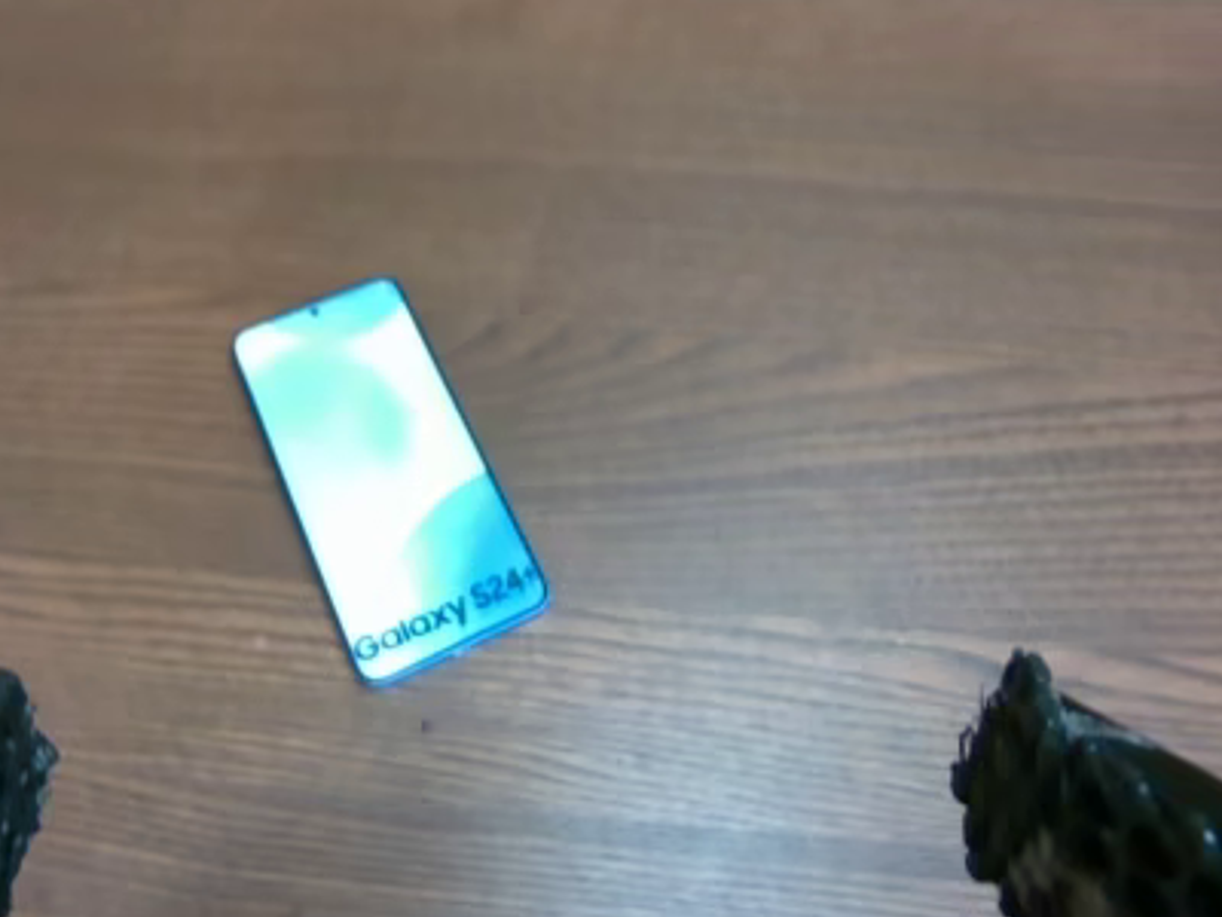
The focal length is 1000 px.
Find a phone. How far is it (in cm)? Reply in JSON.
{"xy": [435, 585], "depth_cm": 36.1}
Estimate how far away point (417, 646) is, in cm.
35.1
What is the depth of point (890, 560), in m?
0.376
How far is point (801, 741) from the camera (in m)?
0.344
